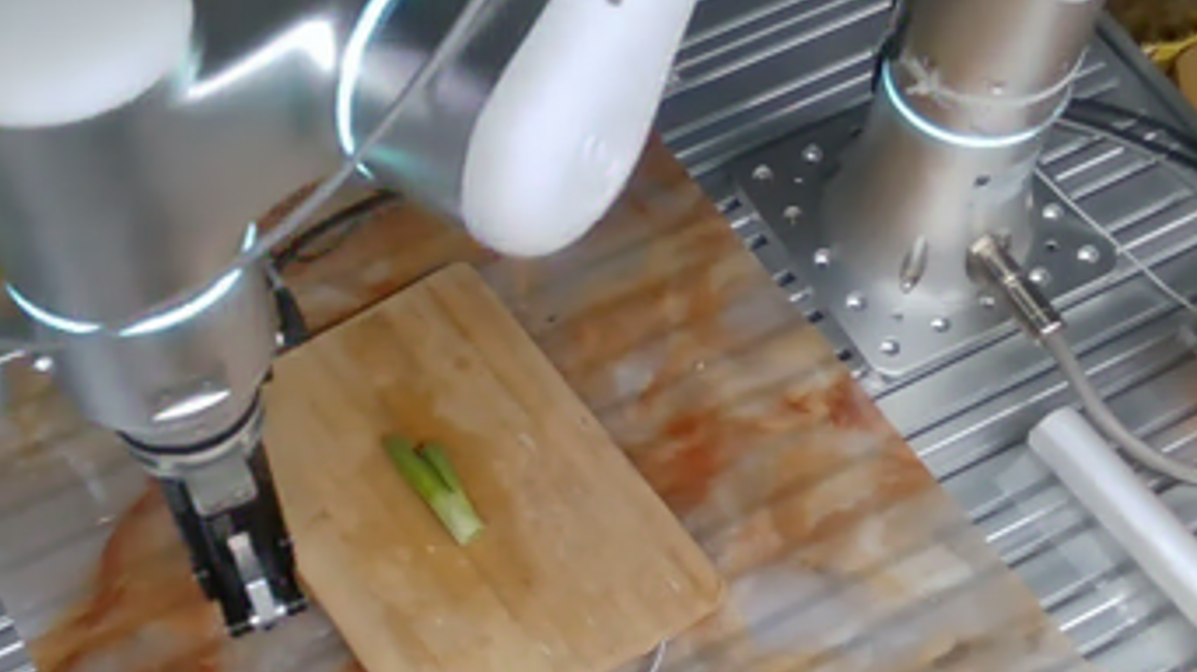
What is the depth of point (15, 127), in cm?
53.1
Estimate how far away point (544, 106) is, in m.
0.558
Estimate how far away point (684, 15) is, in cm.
59.5
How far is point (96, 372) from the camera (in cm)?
64.7
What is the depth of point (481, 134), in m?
0.564
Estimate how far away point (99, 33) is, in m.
0.512
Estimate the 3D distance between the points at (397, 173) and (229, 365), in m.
0.123
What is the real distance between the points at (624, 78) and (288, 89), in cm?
12.1
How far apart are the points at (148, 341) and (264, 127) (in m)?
0.103
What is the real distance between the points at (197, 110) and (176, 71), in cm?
1.9
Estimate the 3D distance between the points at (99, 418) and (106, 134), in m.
0.168
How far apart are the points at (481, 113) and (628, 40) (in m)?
0.059
